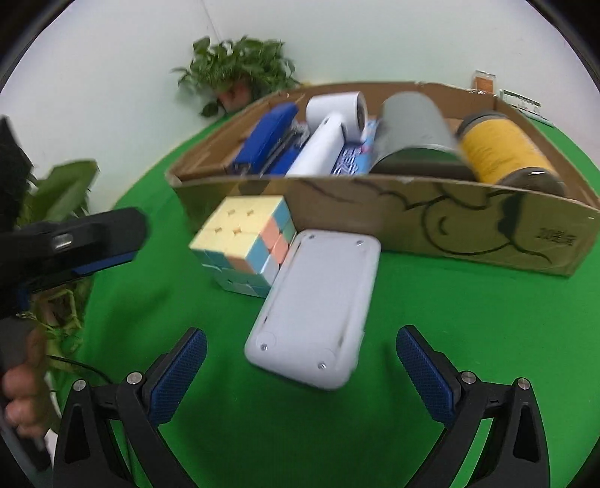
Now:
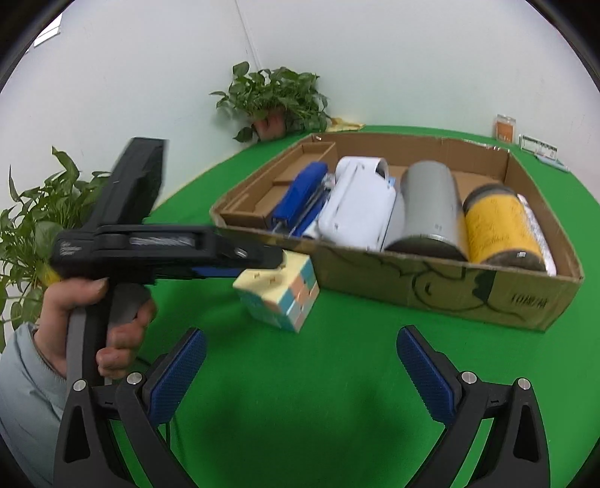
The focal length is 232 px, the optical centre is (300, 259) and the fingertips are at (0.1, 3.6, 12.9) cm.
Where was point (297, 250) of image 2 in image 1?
[266, 193]
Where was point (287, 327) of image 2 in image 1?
[263, 291]
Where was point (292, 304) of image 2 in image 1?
[266, 260]
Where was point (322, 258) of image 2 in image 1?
[299, 197]
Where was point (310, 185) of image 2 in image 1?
[276, 126]
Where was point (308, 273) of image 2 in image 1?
[284, 220]
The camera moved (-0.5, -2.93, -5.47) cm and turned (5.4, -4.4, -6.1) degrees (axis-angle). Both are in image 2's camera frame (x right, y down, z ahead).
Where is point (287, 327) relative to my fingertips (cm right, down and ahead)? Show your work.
In image 1: (263, 291)
Lens distortion: too large to triangulate
Estimated depth: about 21.2 cm
Right of the camera: about -1.2 cm
Down from the camera: about 6.4 cm
From the fingertips = (right, down, depth) - fingertips = (-1.2, 6.4, 21.2) - (0.1, 3.6, 12.9) = (-1.3, 2.8, 8.3) cm
Between the fingers? no
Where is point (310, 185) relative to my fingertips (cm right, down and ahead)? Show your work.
In image 1: (276, 126)
Lens distortion: too large to triangulate
Estimated depth: about 25.0 cm
Right of the camera: about 1.1 cm
Down from the camera: about -8.3 cm
From the fingertips = (right, down, depth) - fingertips = (1.1, -8.3, 25.0) - (0.1, 3.6, 12.9) = (1.0, -11.9, 12.1) cm
Between the fingers? no
